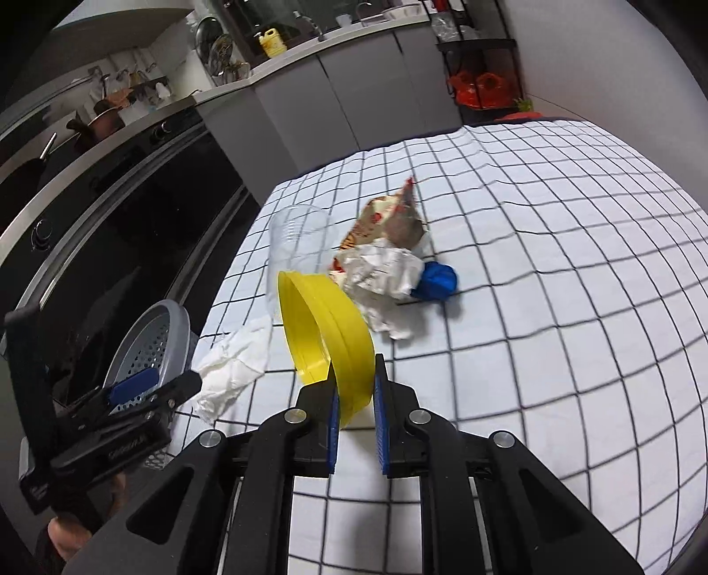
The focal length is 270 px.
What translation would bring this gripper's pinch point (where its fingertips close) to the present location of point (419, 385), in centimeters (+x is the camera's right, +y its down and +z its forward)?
(3.9, 1.6, 3.3)

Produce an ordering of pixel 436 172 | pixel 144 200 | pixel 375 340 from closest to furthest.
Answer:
pixel 375 340, pixel 436 172, pixel 144 200

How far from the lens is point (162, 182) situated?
526 mm

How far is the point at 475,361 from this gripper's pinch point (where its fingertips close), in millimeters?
79

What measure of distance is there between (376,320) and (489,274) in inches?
3.71

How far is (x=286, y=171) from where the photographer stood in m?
1.208

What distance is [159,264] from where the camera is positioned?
0.517 meters

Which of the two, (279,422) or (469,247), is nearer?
(279,422)

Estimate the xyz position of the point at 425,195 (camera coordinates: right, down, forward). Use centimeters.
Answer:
(8.0, -12.2, 28.9)

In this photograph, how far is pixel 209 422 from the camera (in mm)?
197

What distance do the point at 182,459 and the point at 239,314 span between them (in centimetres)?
24.1

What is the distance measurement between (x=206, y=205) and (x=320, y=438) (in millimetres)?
824

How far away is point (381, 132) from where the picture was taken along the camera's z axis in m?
1.140

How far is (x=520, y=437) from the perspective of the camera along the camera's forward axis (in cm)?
11.6

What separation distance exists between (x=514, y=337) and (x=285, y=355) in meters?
0.174

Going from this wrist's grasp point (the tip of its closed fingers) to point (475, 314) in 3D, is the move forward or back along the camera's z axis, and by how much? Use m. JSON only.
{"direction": "forward", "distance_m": 0.047}

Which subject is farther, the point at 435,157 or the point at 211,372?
the point at 435,157

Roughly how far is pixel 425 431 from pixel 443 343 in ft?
0.365

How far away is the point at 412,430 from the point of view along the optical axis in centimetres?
7.2

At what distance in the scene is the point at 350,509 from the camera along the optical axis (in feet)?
0.410

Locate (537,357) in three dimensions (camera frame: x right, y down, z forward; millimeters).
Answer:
(112, 35, 139)

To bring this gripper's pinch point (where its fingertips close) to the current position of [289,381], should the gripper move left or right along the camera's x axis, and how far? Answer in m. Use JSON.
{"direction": "left", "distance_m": 0.053}

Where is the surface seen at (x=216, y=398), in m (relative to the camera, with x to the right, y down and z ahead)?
(-0.118, 0.081, 0.197)

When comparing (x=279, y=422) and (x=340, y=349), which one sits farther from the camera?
(x=340, y=349)

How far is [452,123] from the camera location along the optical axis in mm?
1047

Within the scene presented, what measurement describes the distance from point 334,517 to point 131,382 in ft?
0.659

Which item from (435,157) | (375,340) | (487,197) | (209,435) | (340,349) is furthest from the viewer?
(435,157)
